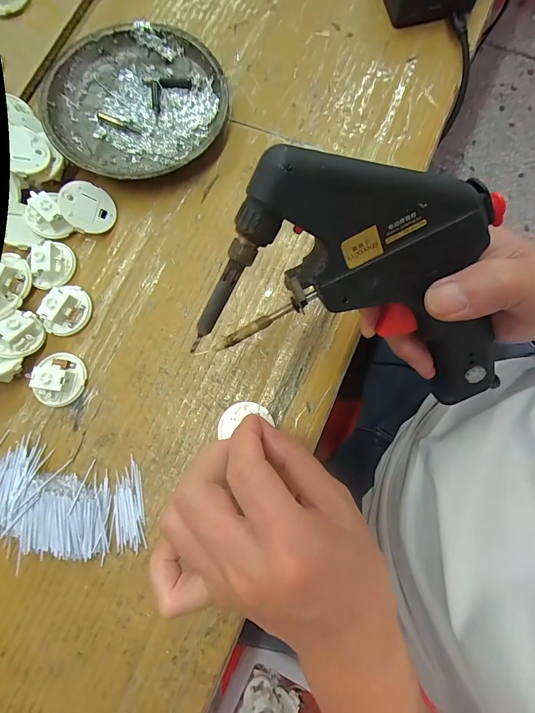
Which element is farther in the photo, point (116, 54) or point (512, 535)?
point (116, 54)

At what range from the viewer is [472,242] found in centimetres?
15.5

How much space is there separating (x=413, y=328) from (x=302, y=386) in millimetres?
84

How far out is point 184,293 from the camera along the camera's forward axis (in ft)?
0.832

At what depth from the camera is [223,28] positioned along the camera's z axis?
0.985 feet

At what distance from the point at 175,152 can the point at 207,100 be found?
2.08 inches

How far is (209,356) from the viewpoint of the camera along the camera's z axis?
24.4 centimetres

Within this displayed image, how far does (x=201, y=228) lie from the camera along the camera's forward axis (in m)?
0.265

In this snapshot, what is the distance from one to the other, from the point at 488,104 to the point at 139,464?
64.91 inches

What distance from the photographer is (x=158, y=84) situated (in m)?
0.286

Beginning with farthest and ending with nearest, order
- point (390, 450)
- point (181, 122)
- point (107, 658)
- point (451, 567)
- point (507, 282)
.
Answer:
1. point (390, 450)
2. point (181, 122)
3. point (451, 567)
4. point (107, 658)
5. point (507, 282)

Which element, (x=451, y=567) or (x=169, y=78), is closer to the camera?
(x=451, y=567)

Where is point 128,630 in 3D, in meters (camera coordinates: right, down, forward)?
(-0.088, 0.174, 0.212)

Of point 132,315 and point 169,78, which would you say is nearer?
point 132,315

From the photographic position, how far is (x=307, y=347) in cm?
24.2

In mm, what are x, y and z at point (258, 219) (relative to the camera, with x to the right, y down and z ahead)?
(-4, -57, 138)

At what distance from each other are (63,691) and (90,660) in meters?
0.025

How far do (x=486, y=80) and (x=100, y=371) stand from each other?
5.496 feet

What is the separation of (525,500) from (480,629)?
8.9 cm

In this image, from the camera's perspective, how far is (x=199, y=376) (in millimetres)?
242

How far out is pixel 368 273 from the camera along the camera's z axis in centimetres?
15.7

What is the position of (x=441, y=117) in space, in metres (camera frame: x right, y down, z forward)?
(0.144, -0.197, 0.276)

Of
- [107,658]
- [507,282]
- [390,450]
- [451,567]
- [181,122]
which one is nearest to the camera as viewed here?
[507,282]
